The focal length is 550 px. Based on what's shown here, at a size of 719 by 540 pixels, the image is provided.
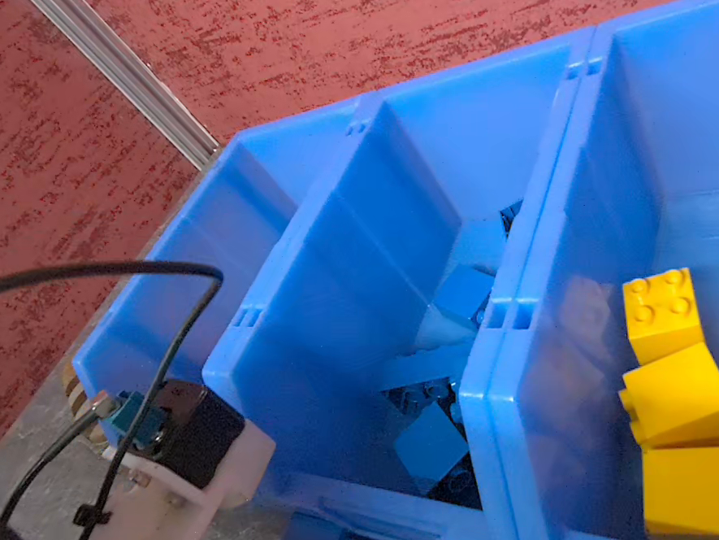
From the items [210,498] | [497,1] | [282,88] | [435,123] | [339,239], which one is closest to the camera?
[210,498]

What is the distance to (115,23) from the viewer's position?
0.804 m

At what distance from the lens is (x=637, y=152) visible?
10.97 inches

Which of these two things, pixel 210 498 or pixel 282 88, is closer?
pixel 210 498

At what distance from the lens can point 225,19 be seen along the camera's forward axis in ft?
2.305

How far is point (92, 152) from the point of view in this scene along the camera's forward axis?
2.704 feet

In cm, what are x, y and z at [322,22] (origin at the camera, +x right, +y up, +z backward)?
(-3.3, 25.0, -63.4)

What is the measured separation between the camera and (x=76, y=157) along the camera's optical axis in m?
0.812

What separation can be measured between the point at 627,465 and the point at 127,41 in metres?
0.810

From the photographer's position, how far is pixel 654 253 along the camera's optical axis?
0.288m

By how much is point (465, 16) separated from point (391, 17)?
0.082 metres

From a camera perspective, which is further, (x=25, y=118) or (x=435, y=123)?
(x=25, y=118)

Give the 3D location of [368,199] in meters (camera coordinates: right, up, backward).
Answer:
(0.009, 0.040, -0.351)

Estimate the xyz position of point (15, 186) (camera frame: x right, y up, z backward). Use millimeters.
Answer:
(-393, 89, -762)

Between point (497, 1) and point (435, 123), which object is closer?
point (435, 123)

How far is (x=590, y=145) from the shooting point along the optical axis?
23.0cm

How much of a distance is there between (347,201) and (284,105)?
1.558 feet

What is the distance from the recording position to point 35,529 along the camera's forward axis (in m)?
0.522

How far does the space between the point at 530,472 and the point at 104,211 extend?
0.772 metres

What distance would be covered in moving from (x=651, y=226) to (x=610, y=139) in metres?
0.072

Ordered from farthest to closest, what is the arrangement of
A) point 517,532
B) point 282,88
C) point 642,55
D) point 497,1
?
1. point 282,88
2. point 497,1
3. point 642,55
4. point 517,532

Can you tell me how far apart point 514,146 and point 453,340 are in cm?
12.2

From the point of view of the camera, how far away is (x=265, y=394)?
11.41 inches
